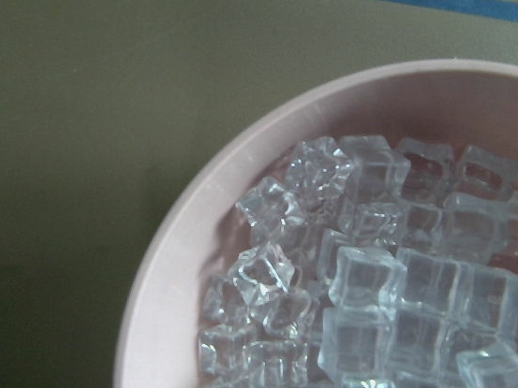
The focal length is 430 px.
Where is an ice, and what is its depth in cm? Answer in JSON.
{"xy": [485, 176], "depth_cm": 18.2}
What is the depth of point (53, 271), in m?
0.222
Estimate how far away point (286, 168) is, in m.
0.170
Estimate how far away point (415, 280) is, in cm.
17.2
